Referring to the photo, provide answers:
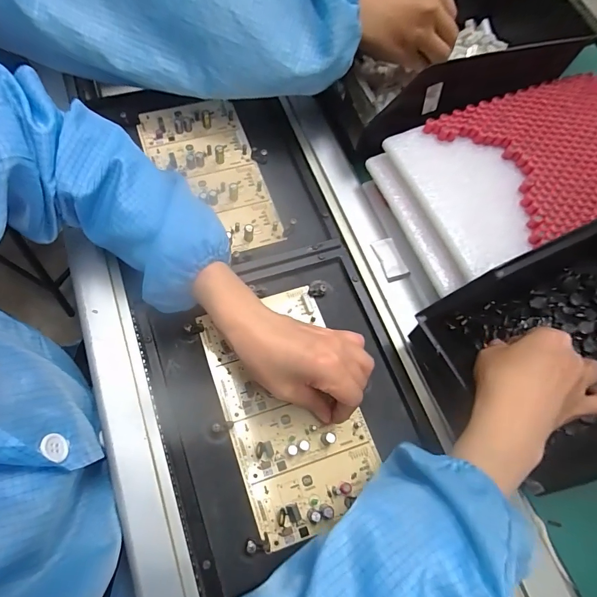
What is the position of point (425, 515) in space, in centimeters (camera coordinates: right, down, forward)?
(7.2, 12.7, 20.8)

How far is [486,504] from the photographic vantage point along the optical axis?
20.2 centimetres

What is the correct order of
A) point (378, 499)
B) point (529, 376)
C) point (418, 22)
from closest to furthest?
point (378, 499)
point (529, 376)
point (418, 22)

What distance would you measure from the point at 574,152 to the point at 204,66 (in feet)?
1.228

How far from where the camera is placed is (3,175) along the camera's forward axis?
22.1 cm

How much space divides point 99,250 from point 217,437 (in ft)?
0.743

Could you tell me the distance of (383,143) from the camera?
0.397m

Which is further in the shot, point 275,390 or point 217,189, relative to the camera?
point 217,189

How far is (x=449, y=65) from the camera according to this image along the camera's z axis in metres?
0.377

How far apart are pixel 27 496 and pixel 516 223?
443 mm

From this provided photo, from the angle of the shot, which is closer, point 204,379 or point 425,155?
point 204,379

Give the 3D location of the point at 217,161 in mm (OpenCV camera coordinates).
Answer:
(-101, -161, 437)

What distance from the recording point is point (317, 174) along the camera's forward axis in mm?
445

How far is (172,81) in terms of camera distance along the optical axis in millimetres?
397

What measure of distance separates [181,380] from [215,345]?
4.7 centimetres

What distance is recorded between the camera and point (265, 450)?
313mm

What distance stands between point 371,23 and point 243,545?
0.516 m

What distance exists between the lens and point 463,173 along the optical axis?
1.246 ft

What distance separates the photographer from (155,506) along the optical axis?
0.283 m

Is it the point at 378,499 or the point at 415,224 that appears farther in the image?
the point at 415,224

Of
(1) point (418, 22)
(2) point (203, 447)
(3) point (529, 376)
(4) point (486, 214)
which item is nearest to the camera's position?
(3) point (529, 376)

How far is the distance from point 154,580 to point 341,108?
0.501 m

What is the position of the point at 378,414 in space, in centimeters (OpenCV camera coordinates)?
(7.4, 11.4, 35.0)
